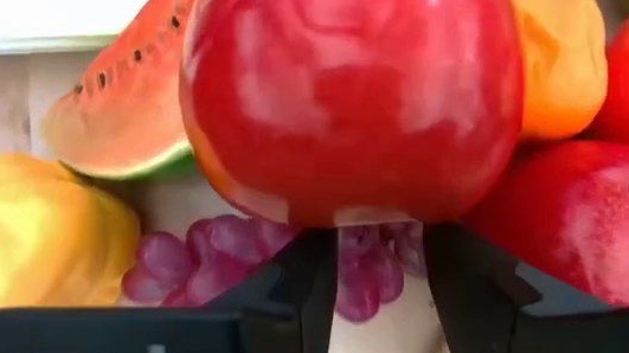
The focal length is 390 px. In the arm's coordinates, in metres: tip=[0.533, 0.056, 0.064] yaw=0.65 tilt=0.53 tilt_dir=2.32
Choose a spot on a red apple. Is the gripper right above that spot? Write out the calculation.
Red apple: pixel (352, 82)
Going straight down, the gripper lands at: (386, 225)
Offset right in the image: about -0.007 m
Offset up in the image: about 0.023 m
Image right, in the arm's axes = (cos(yaw), sin(yaw)) = (cos(0.65), sin(0.65)) = (0.796, 0.605)
Image up, in the arm's axes = (-sin(yaw), cos(yaw)) = (-0.605, 0.796)
Move = offset right * image right + offset up * image up = -0.007 * (0.796, 0.605) + 0.023 * (-0.605, 0.796) = (-0.019, 0.014) m
New position = tip + move = (0.533, 0.056) + (-0.019, 0.014) = (0.514, 0.070) m
Length of the move = sqrt((-0.019)^2 + 0.014^2) = 0.024 m
Lined up (within 0.02 m)? 0.024 >= 0.02, so no
